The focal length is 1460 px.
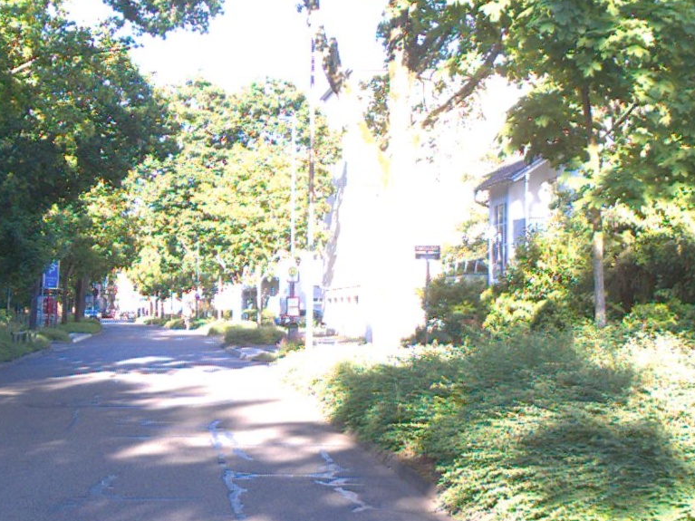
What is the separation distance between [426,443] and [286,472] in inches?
57.4

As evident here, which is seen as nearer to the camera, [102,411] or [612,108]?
[612,108]

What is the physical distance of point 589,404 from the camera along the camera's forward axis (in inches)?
402

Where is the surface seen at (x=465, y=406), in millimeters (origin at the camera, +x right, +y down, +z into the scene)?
(1053, 1259, 13358)

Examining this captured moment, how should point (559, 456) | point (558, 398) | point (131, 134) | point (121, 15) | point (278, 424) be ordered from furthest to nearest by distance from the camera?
point (131, 134), point (121, 15), point (278, 424), point (558, 398), point (559, 456)

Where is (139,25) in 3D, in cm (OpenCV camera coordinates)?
(-432, -466, 3033)

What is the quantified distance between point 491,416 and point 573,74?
11.2 ft

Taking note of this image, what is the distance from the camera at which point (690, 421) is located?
957cm

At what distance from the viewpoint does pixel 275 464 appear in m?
14.9

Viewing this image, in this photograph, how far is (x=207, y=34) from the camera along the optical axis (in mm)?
29797

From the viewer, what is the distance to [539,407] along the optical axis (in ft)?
34.8

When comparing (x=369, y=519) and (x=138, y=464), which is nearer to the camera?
(x=369, y=519)

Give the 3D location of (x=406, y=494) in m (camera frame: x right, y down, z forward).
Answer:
(0.51, 1.94, 12.78)

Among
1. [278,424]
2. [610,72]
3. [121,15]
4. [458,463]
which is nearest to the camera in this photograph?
[458,463]

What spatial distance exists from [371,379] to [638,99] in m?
6.23

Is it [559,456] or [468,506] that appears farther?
[468,506]

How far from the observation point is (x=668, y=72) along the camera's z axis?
45.6 feet

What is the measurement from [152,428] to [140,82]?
89.3 feet

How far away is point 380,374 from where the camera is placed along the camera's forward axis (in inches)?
732

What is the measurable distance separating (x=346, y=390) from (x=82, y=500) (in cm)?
887

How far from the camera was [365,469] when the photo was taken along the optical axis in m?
14.8

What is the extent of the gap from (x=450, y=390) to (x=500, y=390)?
4.72 feet

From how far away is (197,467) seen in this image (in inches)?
573
